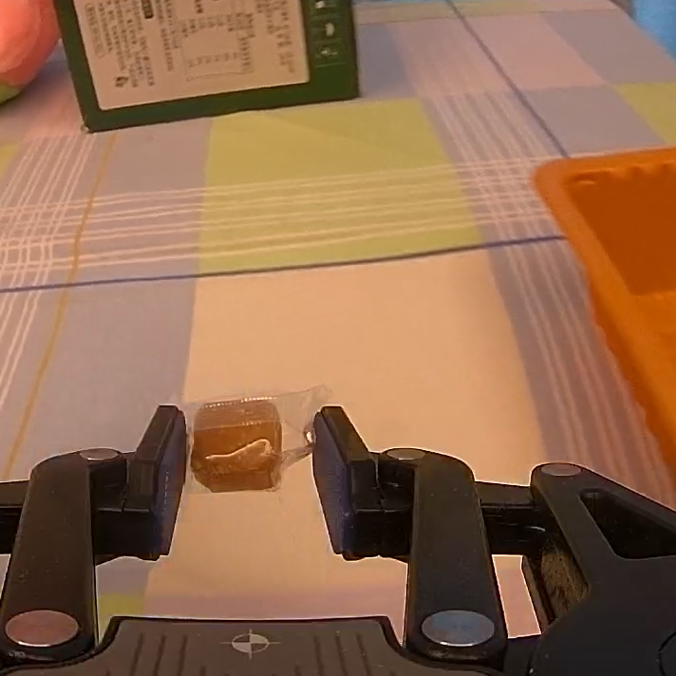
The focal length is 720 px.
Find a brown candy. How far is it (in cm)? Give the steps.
Location: (237, 438)
Edge pixels: (234, 400), (237, 490)
Apparent span = sqrt((237 - 234)^2 + (490 - 400)^2) = 90 px
Real span ≈ 1.8 cm
Depth = focal length * real span / apparent span = 720 * 1.8 / 90 = 14.4 cm
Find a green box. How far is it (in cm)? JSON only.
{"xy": [227, 14], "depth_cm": 46.5}
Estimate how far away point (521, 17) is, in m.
0.601
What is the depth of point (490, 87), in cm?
49.1
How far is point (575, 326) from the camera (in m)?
0.299
